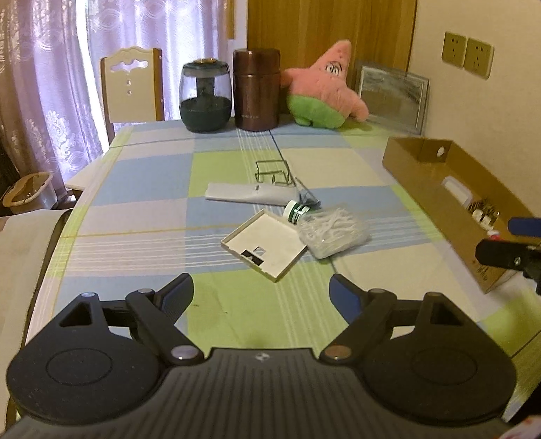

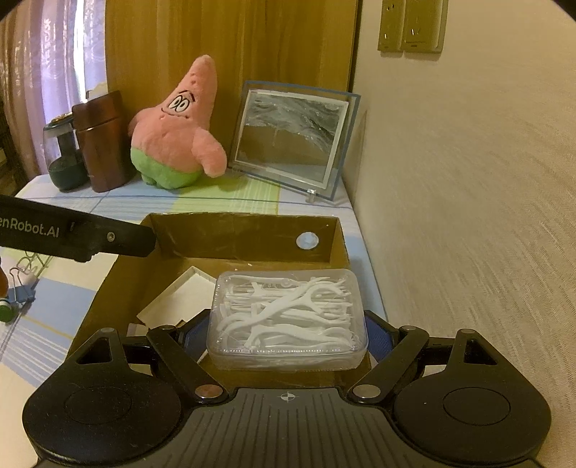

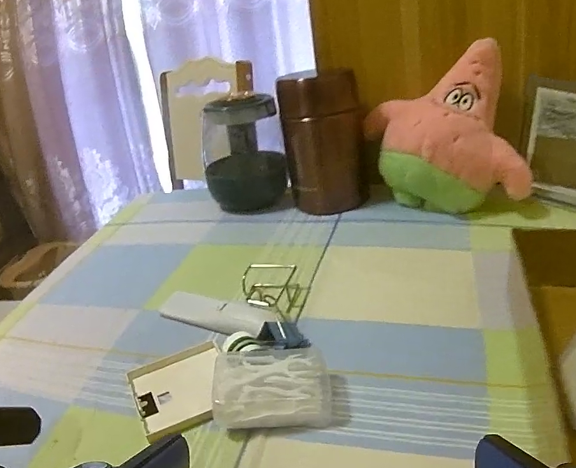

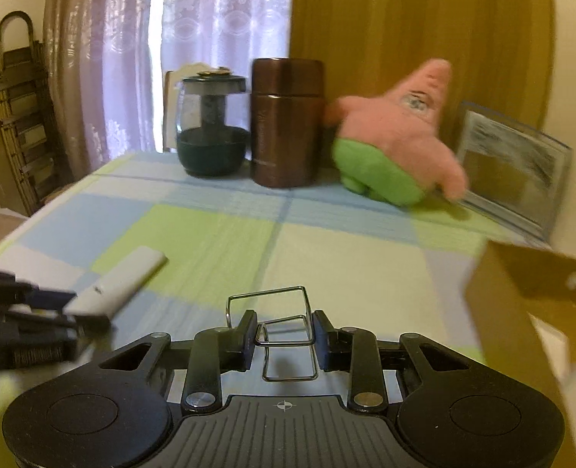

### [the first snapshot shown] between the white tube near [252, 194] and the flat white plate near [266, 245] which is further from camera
the white tube

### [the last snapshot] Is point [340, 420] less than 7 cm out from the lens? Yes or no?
yes

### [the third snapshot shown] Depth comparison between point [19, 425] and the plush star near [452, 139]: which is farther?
the plush star near [452, 139]

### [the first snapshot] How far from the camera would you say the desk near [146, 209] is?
36.7 cm

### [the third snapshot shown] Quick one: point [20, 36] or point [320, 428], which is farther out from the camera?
point [20, 36]

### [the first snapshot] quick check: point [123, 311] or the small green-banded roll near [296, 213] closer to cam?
point [123, 311]

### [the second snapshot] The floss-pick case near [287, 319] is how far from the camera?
12.1 cm

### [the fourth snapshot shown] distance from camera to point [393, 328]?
21.4 cm

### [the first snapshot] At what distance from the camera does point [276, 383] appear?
5.0 cm

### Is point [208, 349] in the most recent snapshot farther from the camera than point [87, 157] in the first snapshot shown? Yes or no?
no

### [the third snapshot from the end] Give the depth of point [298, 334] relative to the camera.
11.5 cm

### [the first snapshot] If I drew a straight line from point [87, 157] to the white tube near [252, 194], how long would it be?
156.0 cm

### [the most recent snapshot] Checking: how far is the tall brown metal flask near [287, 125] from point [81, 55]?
170.7 cm

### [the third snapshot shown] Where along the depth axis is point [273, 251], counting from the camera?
58.3 cm

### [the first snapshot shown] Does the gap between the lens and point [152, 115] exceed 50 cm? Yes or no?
yes

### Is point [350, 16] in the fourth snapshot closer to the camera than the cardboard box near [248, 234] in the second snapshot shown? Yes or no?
no

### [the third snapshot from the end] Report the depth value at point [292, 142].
41.8 cm

